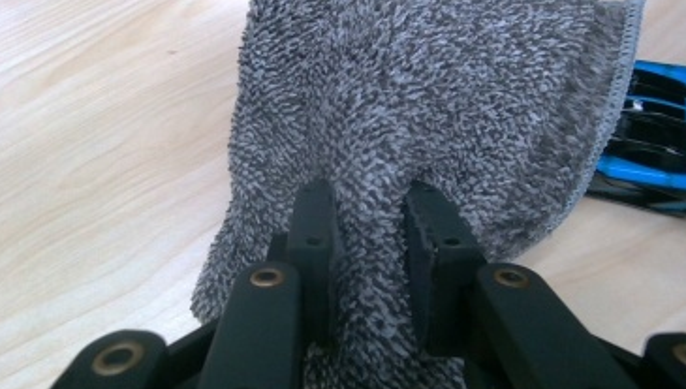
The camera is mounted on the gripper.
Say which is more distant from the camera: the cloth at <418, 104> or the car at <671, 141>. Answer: car
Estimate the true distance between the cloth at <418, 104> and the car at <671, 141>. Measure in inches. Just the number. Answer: 5.7
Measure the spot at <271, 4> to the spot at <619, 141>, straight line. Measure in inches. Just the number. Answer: 6.0
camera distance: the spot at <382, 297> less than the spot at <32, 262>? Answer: yes
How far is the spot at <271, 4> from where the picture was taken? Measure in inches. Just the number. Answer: 4.6
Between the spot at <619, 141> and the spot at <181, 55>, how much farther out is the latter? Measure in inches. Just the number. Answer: 1.6
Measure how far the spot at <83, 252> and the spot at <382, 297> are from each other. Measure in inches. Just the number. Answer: 6.2
